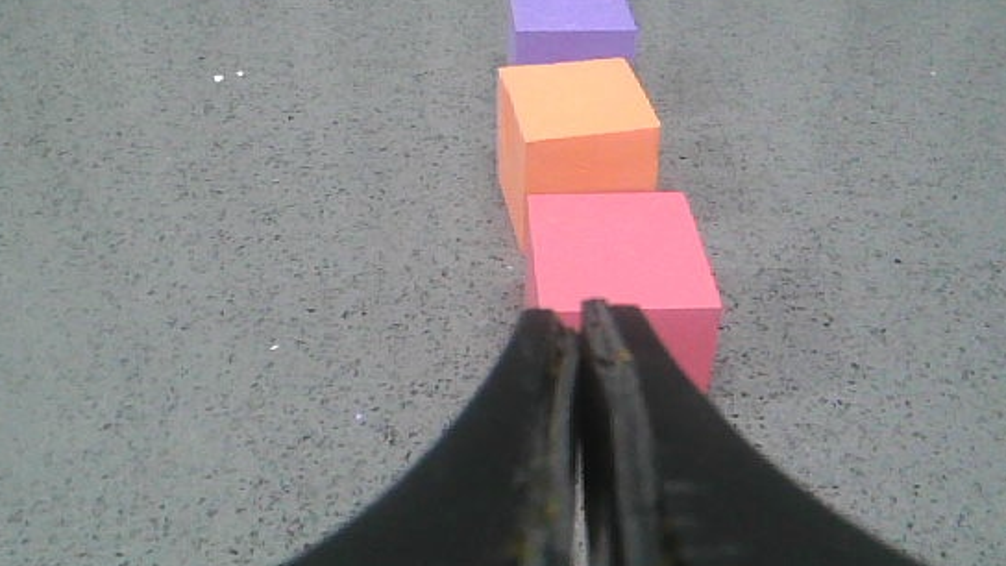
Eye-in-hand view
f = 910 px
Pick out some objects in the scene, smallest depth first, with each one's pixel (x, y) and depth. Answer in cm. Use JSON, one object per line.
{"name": "pink block", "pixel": [646, 250], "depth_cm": 31.6}
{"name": "orange block", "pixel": [568, 126], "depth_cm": 37.3}

